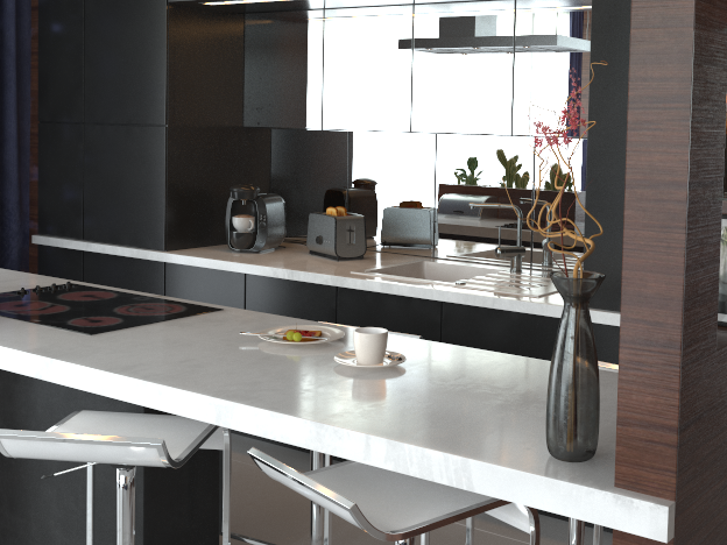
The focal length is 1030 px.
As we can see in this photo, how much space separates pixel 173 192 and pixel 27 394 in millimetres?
1748

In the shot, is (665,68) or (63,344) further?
(63,344)

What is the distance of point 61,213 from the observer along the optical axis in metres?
5.12

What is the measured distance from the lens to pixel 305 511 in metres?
3.70

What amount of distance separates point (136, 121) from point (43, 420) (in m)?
2.01

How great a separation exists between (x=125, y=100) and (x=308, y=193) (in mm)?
955

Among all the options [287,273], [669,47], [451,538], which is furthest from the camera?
[287,273]

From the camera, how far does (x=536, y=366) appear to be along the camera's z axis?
2609 mm

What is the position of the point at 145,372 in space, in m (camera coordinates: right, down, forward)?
(-0.52, 0.23, 2.52)

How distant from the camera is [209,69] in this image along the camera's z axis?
4761 mm

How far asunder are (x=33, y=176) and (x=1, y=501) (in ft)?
7.91

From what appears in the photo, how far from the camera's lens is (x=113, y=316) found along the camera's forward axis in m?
3.18

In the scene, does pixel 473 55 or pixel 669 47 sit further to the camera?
pixel 473 55

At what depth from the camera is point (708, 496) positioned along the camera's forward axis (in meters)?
1.83

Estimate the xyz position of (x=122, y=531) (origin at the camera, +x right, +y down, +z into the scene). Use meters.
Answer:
(-0.55, 0.59, 2.48)

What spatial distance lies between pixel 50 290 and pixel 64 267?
1.57m

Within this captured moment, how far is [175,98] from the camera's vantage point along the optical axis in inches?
182

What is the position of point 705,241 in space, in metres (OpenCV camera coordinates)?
(0.58, -0.05, 1.71)

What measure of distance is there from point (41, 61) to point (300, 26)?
135 centimetres

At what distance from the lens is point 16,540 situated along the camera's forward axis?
3.18m

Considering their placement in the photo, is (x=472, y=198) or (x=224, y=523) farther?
(x=472, y=198)

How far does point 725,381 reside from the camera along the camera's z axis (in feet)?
6.09

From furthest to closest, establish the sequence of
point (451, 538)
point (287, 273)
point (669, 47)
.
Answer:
point (287, 273), point (451, 538), point (669, 47)
